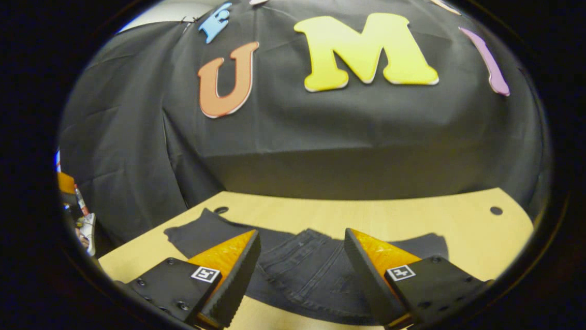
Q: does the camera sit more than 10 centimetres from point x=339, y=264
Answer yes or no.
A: yes
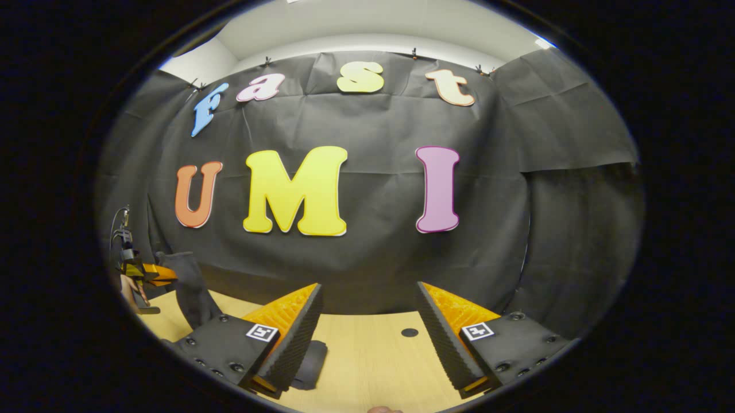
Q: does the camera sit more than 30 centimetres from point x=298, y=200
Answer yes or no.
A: yes
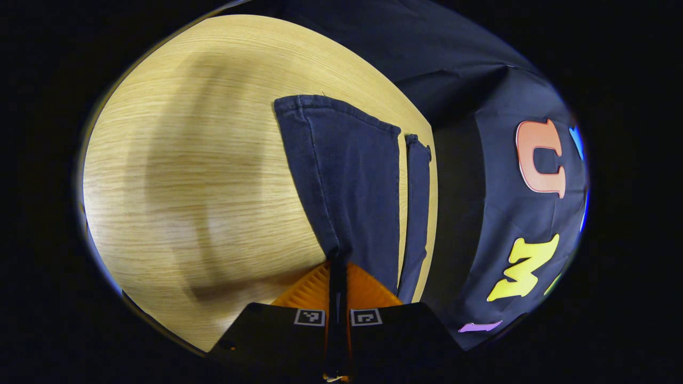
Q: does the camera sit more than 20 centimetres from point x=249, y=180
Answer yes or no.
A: no
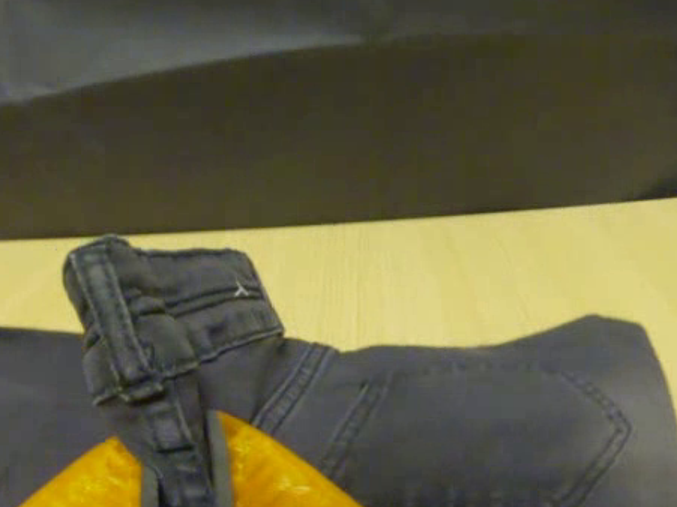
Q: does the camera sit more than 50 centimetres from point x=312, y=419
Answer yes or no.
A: no
